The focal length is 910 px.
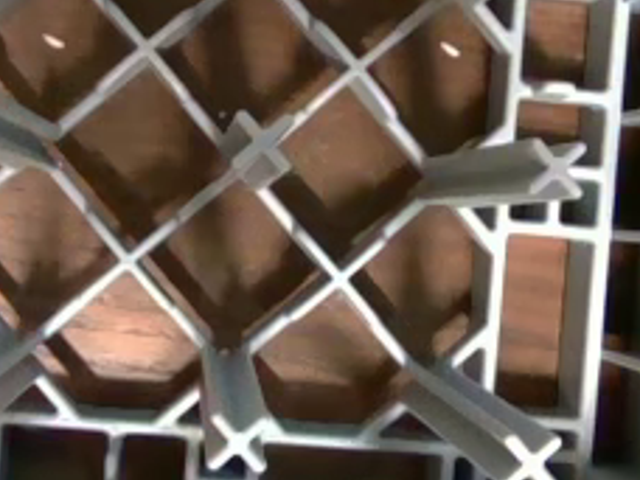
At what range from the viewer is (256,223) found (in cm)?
25.2

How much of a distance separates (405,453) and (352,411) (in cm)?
1.9

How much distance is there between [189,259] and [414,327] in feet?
0.22

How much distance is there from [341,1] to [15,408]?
0.462 feet

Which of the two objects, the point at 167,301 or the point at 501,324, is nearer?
the point at 167,301

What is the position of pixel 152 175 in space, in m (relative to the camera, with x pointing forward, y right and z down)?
(0.249, -0.046, -0.018)

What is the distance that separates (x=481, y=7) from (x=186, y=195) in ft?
0.31

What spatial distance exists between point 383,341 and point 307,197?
45 millimetres

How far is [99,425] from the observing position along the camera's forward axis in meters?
0.23

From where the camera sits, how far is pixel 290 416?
25.7 centimetres

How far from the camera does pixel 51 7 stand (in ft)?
0.80

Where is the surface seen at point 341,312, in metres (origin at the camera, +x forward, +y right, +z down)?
(0.256, 0.005, 0.020)

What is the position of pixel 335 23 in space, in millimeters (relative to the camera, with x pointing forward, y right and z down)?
(253, 4, -60)

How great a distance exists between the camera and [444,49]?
258mm

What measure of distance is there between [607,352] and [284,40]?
121 mm

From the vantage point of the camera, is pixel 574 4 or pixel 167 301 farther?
pixel 574 4

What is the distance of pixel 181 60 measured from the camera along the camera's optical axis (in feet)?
0.81

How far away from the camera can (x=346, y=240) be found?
0.26 meters

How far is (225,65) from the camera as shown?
9.85 inches

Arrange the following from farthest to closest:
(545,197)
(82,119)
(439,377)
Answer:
(82,119), (439,377), (545,197)

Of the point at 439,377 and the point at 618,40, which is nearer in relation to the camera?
the point at 439,377

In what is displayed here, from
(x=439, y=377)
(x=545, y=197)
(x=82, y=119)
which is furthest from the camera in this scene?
(x=82, y=119)

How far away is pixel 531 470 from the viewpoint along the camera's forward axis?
16.7 centimetres
